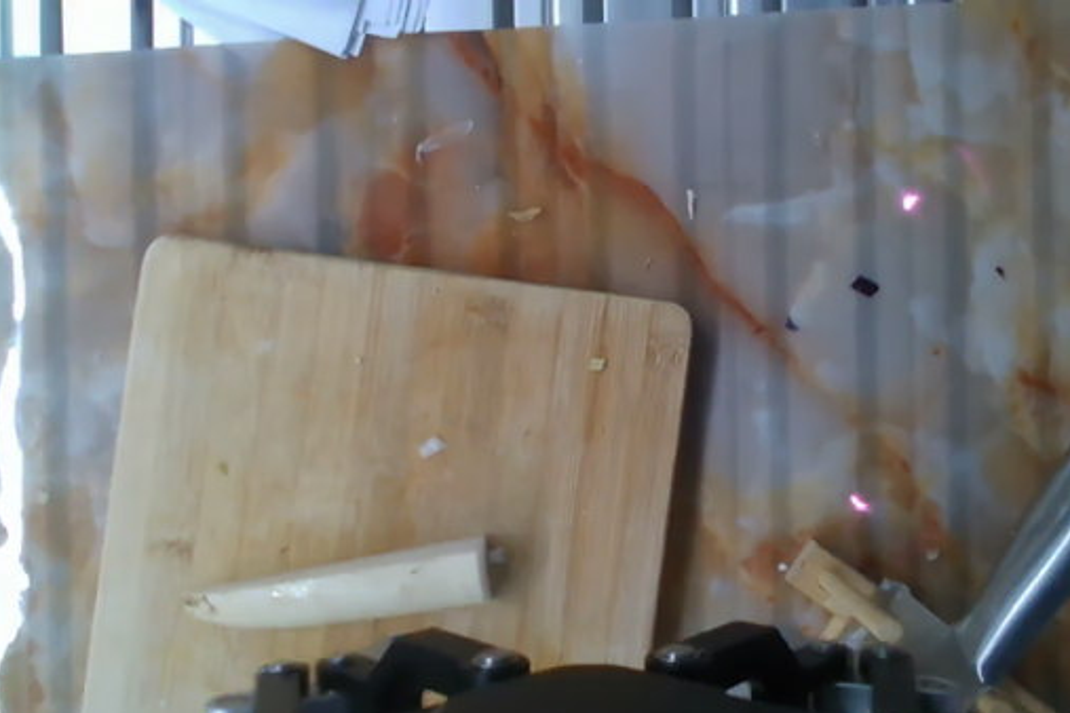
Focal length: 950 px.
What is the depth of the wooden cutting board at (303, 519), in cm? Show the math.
True size ≈ 23.2 cm
Opposite edges: (112, 495), (658, 566)
Size in pixels = sqrt((658 - 112)^2 + (566 - 495)^2) = 551 px
Depth = focal length * true size / size in pixels = 950 * 23.2 / 551 = 40.0 cm
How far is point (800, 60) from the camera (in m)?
0.429
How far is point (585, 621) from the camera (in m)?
0.407
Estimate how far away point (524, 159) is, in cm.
42.6
